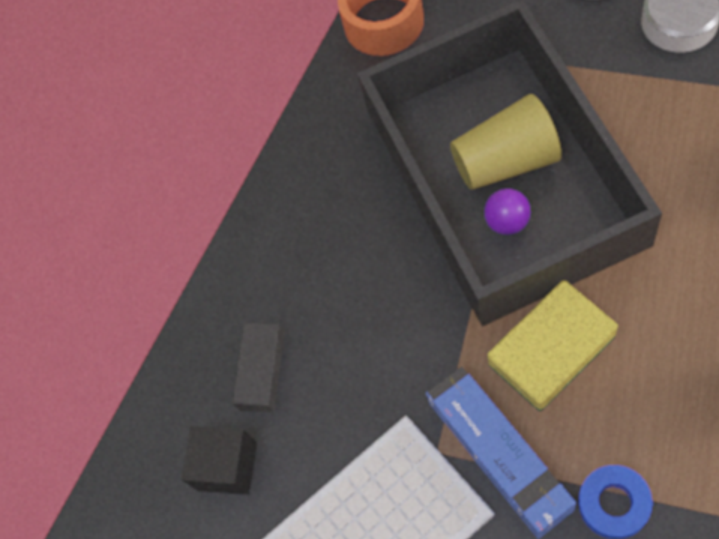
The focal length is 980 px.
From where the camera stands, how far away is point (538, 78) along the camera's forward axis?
3.657 ft

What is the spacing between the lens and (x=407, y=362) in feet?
3.297

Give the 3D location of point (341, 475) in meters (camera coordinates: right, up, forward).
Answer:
(-0.018, -0.202, 0.953)

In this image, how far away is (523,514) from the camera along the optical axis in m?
0.886

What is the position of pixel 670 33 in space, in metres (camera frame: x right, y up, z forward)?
(0.346, 0.262, 1.081)

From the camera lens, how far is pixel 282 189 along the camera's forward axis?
1.116 meters

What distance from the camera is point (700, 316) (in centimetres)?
97.3

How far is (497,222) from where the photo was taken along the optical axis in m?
1.010

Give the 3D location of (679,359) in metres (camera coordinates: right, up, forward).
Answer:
(0.319, -0.090, 0.958)

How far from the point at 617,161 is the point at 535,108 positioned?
103mm

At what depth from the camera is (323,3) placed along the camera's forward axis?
7.194 ft

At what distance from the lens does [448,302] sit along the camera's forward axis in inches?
40.37

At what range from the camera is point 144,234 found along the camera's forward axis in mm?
2018
